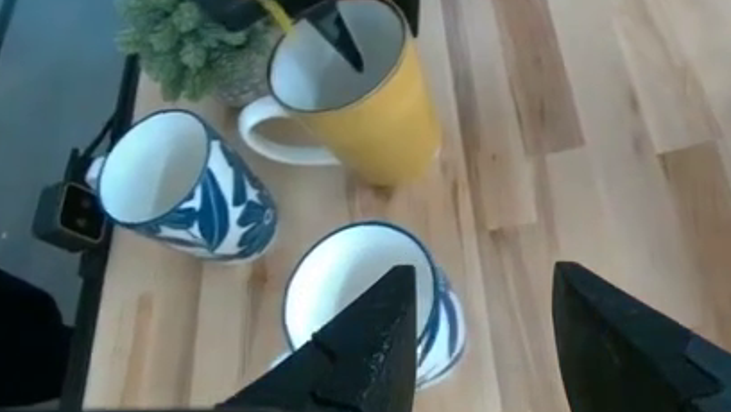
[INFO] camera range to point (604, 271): 0.359 metres
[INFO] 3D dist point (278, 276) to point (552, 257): 0.204 metres
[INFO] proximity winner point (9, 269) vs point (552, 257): point (552, 257)
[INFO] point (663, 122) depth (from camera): 0.383 metres
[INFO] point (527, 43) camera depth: 0.454 metres
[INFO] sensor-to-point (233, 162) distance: 0.403 metres
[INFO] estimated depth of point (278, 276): 0.450 metres
